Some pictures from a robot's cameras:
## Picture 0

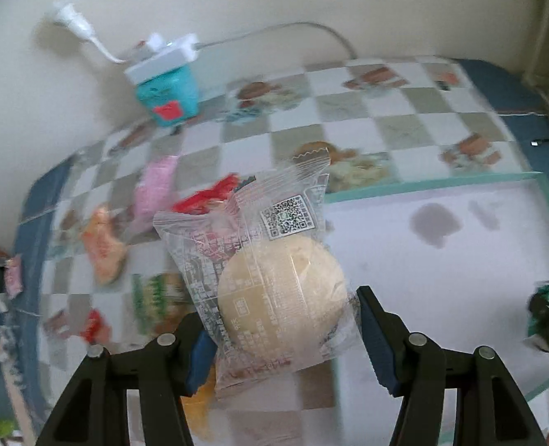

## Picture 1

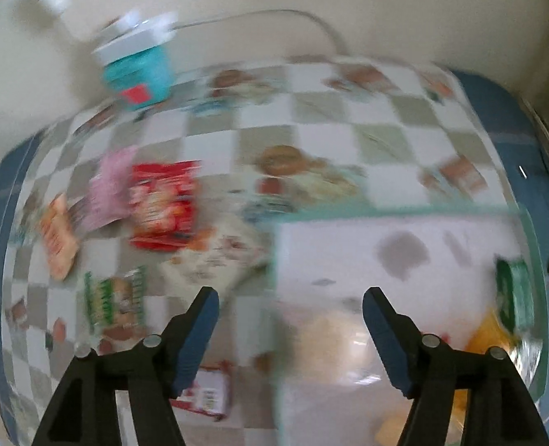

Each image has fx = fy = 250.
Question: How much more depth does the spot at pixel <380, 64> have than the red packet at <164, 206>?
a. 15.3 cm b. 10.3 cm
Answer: b. 10.3 cm

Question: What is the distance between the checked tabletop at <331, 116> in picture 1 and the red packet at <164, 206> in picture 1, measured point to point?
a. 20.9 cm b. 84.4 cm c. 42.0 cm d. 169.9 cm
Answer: a. 20.9 cm

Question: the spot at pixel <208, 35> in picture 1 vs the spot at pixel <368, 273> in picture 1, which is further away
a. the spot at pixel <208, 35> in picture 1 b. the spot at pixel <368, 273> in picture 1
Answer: a. the spot at pixel <208, 35> in picture 1

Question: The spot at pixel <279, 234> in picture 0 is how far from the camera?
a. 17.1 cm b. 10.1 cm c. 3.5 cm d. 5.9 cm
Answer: b. 10.1 cm

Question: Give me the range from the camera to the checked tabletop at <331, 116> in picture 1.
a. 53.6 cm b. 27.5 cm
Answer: b. 27.5 cm

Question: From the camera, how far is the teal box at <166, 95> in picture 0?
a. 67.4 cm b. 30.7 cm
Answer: b. 30.7 cm

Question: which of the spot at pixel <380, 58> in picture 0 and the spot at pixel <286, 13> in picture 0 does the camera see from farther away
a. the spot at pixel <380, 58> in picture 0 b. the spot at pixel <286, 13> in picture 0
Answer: a. the spot at pixel <380, 58> in picture 0

